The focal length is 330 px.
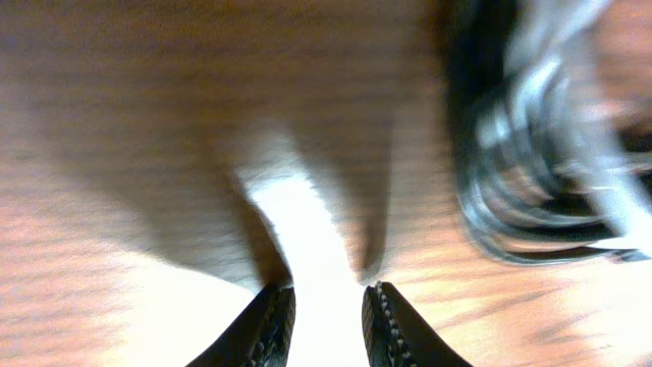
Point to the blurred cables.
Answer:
(530, 153)

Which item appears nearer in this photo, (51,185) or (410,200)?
(51,185)

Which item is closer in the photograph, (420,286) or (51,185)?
(51,185)

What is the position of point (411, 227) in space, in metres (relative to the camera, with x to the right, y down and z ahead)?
(0.022, 0.012, 0.089)

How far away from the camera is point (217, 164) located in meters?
0.065

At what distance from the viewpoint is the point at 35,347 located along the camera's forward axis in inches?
3.47

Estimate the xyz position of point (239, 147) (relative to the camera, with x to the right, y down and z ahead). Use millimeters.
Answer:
(-17, -7, 64)

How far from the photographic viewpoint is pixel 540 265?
0.117 metres

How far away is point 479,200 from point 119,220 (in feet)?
0.279

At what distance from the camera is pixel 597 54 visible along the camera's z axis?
0.223ft

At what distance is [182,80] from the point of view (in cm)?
5.4

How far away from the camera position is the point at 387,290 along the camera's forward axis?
87 millimetres

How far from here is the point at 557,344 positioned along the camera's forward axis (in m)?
0.171

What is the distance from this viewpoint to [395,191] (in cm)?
7.9

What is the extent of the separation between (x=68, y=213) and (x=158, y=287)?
0.029 m

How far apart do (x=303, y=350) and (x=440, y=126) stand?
93 millimetres

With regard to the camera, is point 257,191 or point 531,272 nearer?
point 257,191

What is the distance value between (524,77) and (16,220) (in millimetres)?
105
